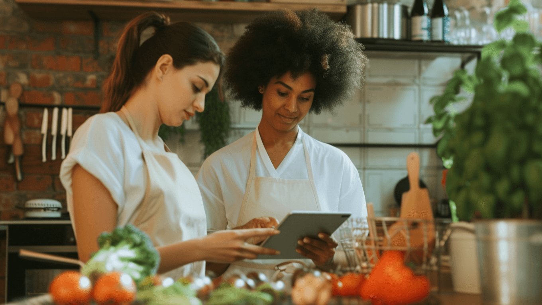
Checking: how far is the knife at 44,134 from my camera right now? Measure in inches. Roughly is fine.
Its depth is about 169 in.
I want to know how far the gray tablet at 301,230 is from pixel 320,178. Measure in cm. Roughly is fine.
It's about 78 cm.
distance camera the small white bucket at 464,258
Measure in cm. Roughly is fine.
Estimated at 148 cm.
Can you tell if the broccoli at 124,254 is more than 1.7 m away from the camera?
Nope.
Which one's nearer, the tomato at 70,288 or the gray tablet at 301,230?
The tomato is nearer the lens.
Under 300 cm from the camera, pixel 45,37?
Nope.
